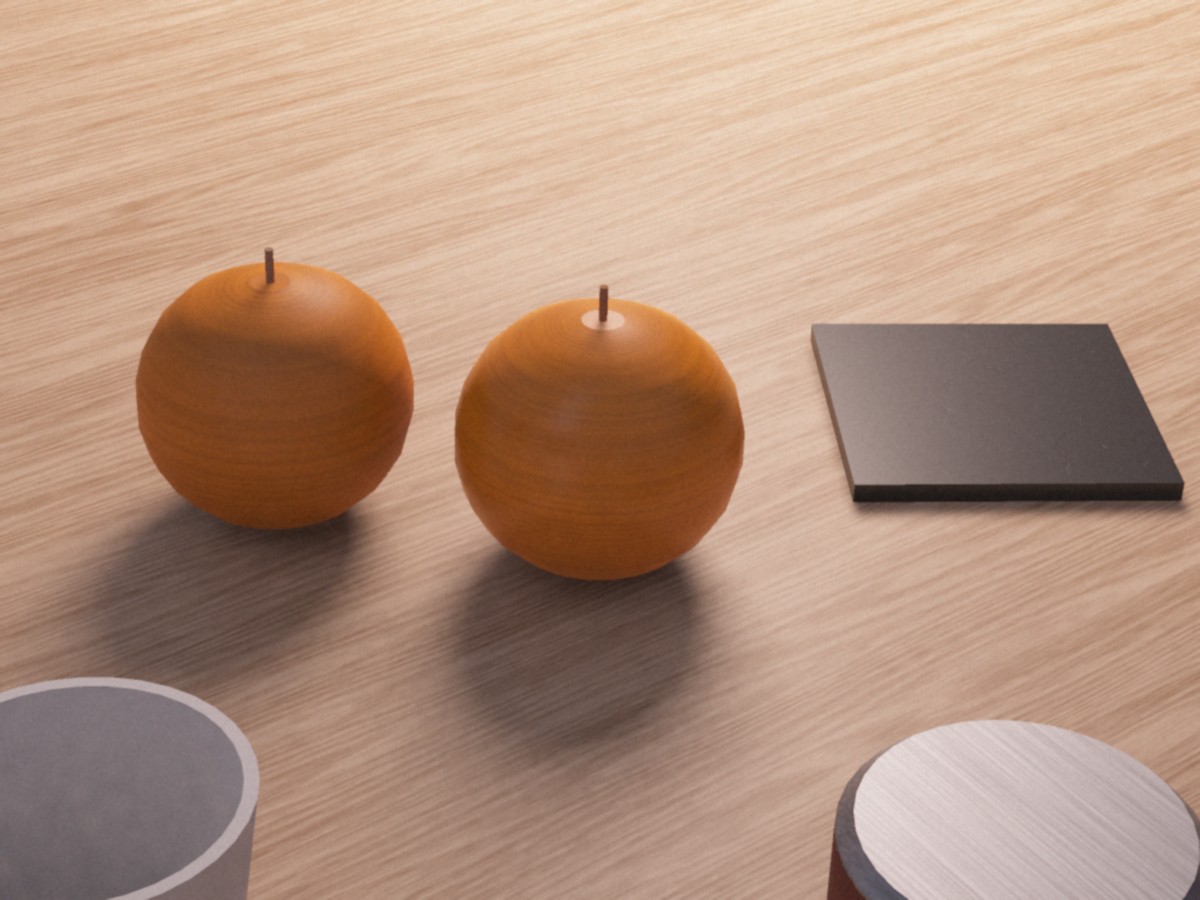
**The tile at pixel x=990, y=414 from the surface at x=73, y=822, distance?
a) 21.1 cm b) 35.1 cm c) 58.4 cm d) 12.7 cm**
b

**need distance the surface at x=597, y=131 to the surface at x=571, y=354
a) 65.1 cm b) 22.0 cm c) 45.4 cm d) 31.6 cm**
d

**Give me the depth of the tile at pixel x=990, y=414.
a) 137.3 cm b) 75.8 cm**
b

